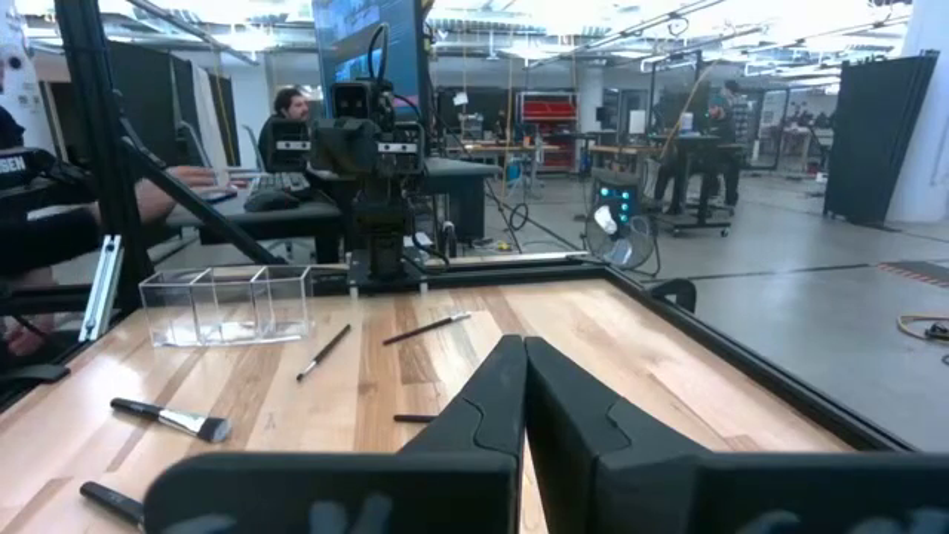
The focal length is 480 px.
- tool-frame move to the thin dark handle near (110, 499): left by 25.8 centimetres, down by 20.3 centimetres and forward by 15.1 centimetres
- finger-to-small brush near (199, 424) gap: 40.1 centimetres
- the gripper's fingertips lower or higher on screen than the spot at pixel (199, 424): higher
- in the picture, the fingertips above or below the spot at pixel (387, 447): above
